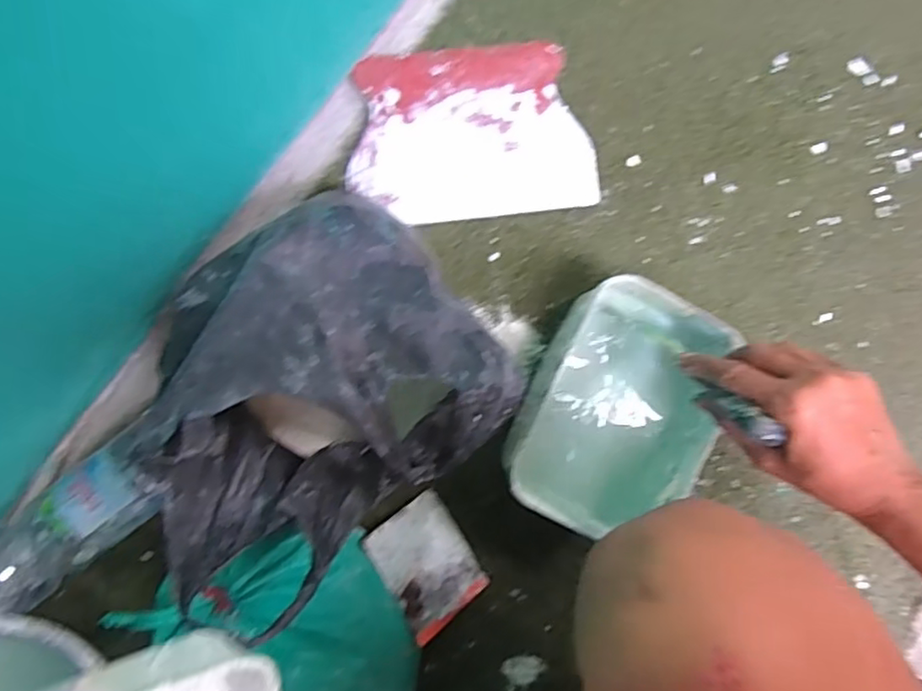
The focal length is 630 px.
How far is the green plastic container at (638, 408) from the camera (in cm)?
53.9
